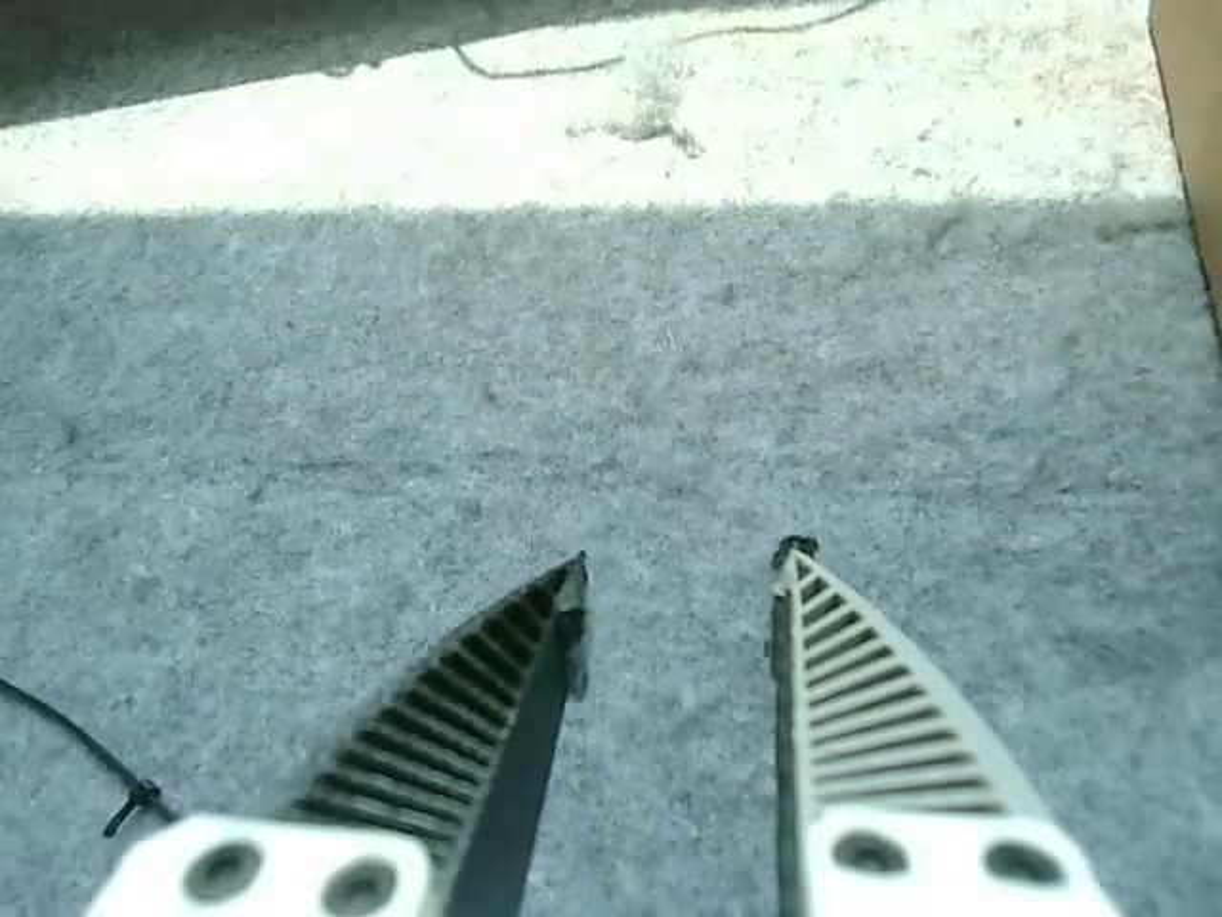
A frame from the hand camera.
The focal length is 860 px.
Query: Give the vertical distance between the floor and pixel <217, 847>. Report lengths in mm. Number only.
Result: 115
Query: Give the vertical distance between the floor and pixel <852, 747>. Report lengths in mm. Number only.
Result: 94
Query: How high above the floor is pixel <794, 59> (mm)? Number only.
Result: 0
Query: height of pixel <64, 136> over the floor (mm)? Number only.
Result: 0
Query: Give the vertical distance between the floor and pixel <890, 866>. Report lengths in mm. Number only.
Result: 104
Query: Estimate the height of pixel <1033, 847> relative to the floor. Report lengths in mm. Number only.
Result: 105
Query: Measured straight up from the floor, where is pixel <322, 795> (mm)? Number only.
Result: 106
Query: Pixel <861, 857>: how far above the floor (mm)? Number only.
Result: 104
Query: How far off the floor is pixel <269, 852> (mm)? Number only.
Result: 115
